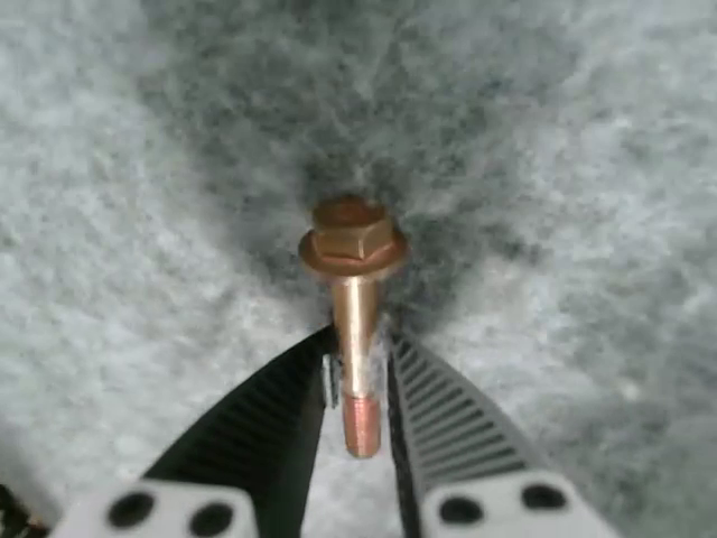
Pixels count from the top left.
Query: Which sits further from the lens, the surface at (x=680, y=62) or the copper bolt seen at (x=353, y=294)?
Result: copper bolt seen at (x=353, y=294)
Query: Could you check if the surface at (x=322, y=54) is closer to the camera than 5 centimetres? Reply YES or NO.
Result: NO
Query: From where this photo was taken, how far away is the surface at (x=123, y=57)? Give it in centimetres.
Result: 8.3
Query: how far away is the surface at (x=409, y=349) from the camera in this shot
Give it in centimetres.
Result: 10.5
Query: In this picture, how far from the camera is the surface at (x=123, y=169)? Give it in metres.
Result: 0.095
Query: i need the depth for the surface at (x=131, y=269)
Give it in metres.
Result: 0.109
